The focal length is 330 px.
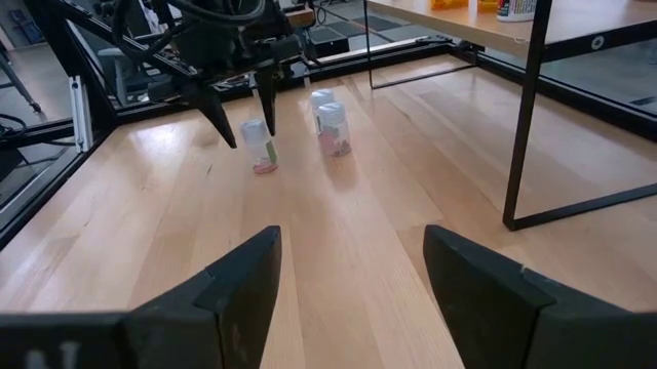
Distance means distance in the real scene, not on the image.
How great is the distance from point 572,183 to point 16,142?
0.94 metres

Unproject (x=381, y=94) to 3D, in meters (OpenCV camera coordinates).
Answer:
(0.096, -0.156, 0.583)

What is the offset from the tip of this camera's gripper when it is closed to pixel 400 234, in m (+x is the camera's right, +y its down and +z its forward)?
(0.055, 0.026, 0.183)

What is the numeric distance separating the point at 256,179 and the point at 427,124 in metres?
0.24

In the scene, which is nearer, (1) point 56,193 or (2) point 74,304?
(2) point 74,304

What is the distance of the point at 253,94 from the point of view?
2.287 ft

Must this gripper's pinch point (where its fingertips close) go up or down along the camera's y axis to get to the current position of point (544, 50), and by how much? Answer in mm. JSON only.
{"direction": "up", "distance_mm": 97}

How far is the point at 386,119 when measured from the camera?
495 mm

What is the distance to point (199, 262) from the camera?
30.2cm

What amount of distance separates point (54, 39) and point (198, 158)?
0.37m

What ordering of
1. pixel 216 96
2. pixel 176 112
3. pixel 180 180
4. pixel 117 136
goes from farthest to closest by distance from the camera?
1. pixel 176 112
2. pixel 117 136
3. pixel 180 180
4. pixel 216 96

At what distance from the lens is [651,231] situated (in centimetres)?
25.0

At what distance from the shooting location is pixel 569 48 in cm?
19.5

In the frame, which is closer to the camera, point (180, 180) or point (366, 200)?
point (366, 200)

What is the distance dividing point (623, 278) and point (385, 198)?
18.9cm

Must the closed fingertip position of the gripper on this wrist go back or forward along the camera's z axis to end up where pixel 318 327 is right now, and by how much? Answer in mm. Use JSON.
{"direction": "forward", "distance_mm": 119}

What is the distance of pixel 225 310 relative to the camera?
59 mm

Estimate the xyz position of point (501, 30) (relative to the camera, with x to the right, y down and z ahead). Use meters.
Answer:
(0.125, -0.110, 0.235)

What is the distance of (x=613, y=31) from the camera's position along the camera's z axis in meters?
0.20

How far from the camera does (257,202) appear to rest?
0.37 meters

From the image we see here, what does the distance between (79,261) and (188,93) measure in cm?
20.9

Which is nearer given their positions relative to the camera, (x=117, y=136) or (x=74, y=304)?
(x=74, y=304)

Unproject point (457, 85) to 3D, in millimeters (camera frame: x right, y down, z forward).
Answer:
(223, -167, 563)

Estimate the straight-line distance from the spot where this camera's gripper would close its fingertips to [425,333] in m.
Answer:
0.14

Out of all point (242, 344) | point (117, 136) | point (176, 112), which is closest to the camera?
point (242, 344)

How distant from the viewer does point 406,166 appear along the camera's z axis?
380mm

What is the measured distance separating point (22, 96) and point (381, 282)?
15.372 ft
